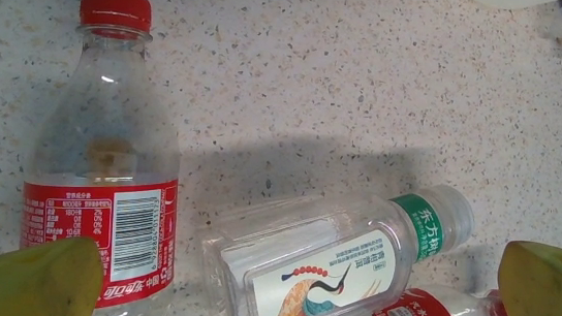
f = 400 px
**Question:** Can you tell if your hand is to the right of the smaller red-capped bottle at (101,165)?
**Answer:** yes

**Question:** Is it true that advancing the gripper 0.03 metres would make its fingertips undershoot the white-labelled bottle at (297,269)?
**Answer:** yes

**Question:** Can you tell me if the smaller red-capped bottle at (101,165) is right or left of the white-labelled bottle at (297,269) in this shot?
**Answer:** left

